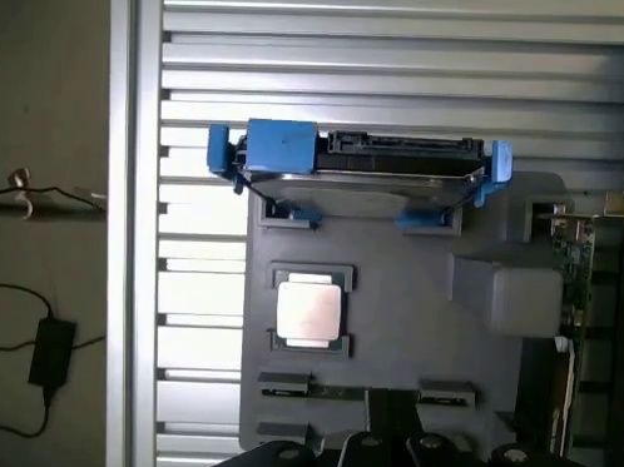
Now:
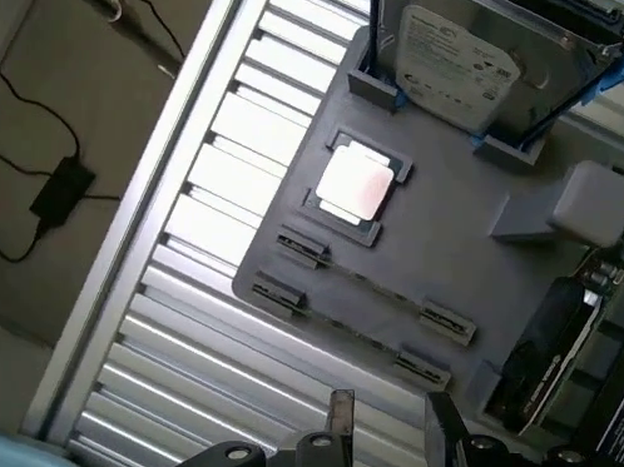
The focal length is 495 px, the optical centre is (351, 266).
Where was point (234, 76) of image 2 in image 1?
[158, 255]
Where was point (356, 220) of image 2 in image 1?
[325, 343]
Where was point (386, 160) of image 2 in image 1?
[328, 278]
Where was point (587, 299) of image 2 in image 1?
[559, 347]
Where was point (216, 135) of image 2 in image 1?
[165, 315]
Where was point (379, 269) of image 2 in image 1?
[365, 375]
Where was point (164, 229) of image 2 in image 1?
[157, 418]
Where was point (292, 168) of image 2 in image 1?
[247, 316]
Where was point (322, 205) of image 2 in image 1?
[289, 343]
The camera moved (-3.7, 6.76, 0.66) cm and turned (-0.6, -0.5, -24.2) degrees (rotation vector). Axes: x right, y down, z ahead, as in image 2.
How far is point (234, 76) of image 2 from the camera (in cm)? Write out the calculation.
Same point in image 1: (158, 255)
Lens distortion: small
With the camera's turn undone = (158, 255) rotated by (0.6, 0.5, 24.2) degrees = (185, 173)
Disparity in y = 173 - 76 = 97 px
Pixels from centre = 173 - 266 = -93 px
Depth = (focal length * move down - pixels from centre * move ahead) / disparity = (495 * 6.76 - (-93) * 0.66) / 97 = (3346.2 - (-61.38)) / 97 = 3407.58 / 97 = 35.1 cm
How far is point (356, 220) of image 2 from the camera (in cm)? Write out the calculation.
Same point in image 1: (325, 343)
Lens distortion: small
With the camera's turn undone = (325, 343) rotated by (0.6, 0.5, 24.2) degrees = (301, 321)
Disparity in y = 321 - 220 = 101 px
Pixels from centre = 321 - 266 = 55 px
Depth = (focal length * move down - pixels from centre * move ahead) / disparity = (495 * 6.76 - 55 * 0.66) / 101 = (3346.2 - 36.3) / 101 = 3309.9 / 101 = 32.8 cm
